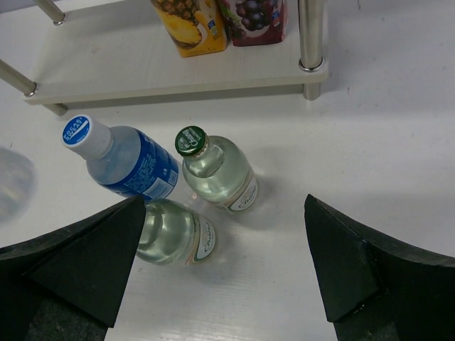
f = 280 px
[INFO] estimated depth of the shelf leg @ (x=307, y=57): 12.7 in
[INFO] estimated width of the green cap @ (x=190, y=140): 1.0 in
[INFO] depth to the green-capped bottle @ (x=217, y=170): 9.8 in
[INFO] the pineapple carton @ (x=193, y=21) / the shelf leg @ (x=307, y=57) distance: 5.6 in
